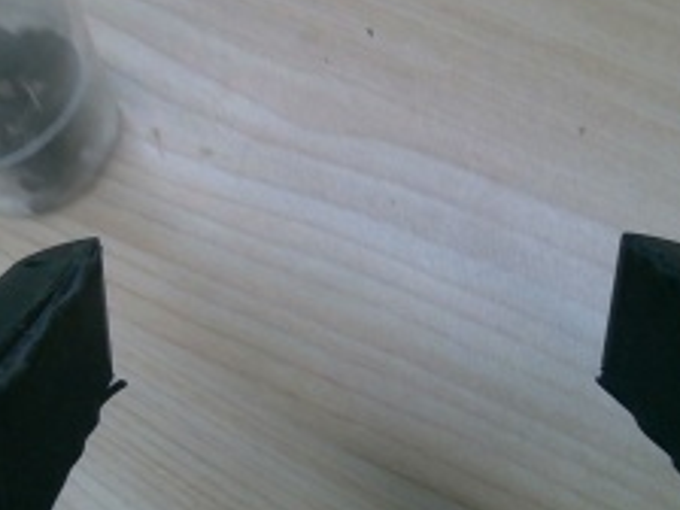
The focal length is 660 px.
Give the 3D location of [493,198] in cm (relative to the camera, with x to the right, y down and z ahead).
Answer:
(3.9, -1.5, 17.1)

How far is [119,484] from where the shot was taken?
145mm

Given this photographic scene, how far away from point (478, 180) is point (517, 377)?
51 millimetres

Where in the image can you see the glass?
[1, 89]

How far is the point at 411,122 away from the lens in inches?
7.07

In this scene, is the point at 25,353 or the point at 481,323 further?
the point at 481,323

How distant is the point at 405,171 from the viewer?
0.571 ft

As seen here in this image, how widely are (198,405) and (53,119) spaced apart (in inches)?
3.03

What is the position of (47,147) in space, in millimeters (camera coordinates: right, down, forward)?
(-72, -26, 157)

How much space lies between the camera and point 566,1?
194mm

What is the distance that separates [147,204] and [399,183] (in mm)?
66

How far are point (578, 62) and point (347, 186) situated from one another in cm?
7.6

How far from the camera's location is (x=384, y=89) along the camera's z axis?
0.183m

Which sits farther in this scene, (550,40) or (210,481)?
(550,40)

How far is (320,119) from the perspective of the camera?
18.0cm

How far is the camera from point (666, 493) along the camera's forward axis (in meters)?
0.147

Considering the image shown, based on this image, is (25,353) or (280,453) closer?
(25,353)

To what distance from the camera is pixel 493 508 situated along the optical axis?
0.145 m
